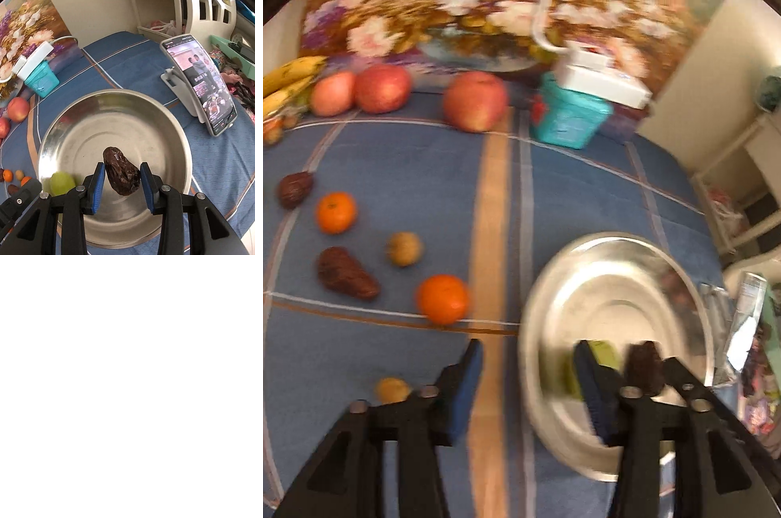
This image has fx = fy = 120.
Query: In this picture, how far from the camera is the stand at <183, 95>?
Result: Around 0.193 meters.
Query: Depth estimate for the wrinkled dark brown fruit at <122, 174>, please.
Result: That's 0.108 meters.
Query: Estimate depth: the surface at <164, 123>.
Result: Estimated at 0.158 meters.
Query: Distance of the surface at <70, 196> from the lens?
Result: 0.064 meters from the camera.
